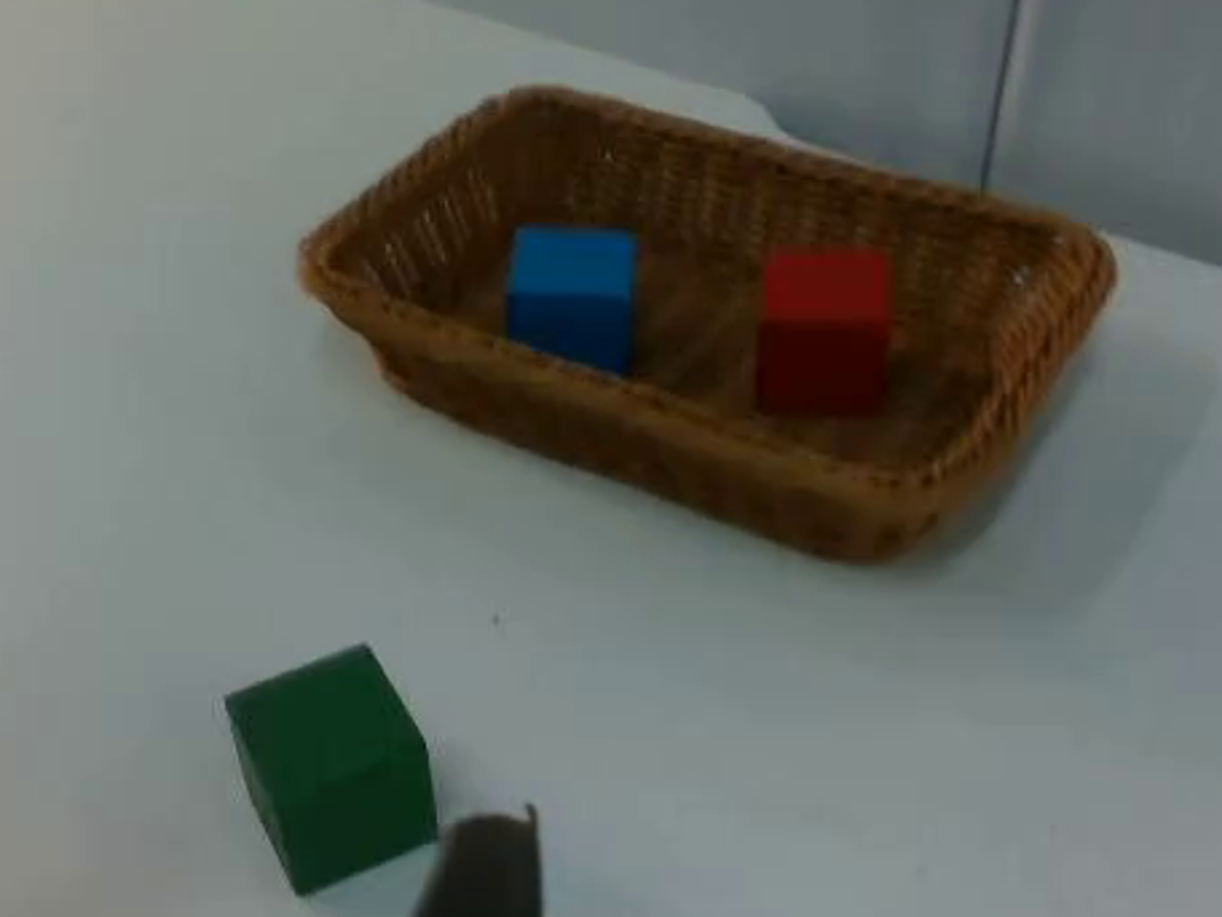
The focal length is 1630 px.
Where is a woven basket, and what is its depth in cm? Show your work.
Pixel: (1003, 288)
Opposite edges: (343, 212), (1032, 413)
Span in pixels = √((1032 - 343)² + (413 - 212)²) = 718 px
Physical span ≈ 29.1 cm
Depth = focal length × physical span / span in pixels = 1630 × 29.1 / 718 = 66.1 cm
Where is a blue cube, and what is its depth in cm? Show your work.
Pixel: (574, 274)
Opposite edges: (507, 296), (630, 303)
Span in pixels = √((630 - 507)² + (303 - 296)²) = 123 px
Physical span ≈ 4.9 cm
Depth = focal length × physical span / span in pixels = 1630 × 4.9 / 123 = 64.9 cm
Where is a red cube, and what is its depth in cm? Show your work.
Pixel: (824, 349)
Opposite edges: (825, 250), (825, 414)
Span in pixels = 414 - 250 = 164 px
Physical span ≈ 6.5 cm
Depth = focal length × physical span / span in pixels = 1630 × 6.5 / 164 = 64.6 cm
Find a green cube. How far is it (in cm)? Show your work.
Pixel: (330, 744)
Opposite edges: (295, 670), (377, 865)
Span in pixels = √((377 - 295)² + (865 - 670)²) = 212 px
Physical span ≈ 6.7 cm
Depth = focal length × physical span / span in pixels = 1630 × 6.7 / 212 = 51.5 cm
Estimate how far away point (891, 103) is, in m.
0.831
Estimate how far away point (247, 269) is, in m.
0.784
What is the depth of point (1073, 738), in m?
0.544
